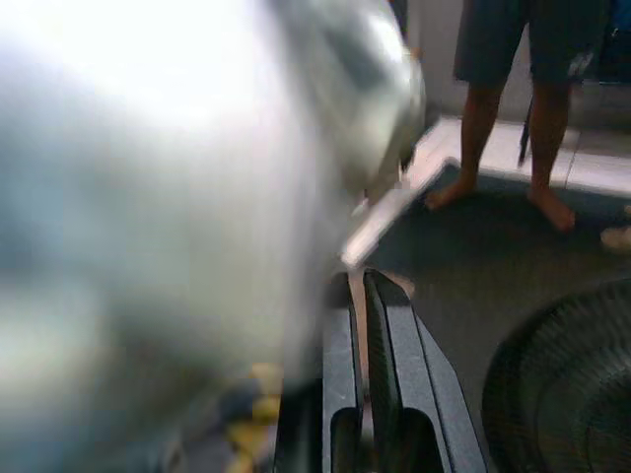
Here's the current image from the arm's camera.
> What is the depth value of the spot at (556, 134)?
105.1 centimeters
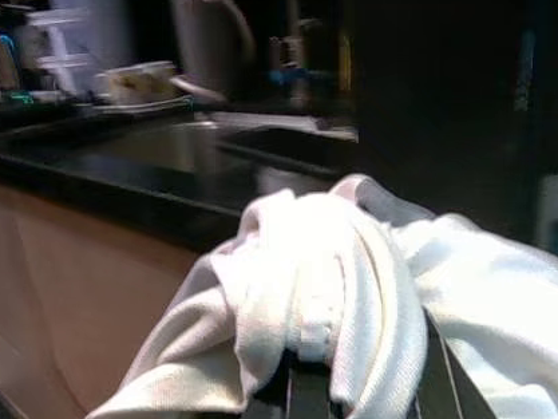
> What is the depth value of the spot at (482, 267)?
11.2 centimeters
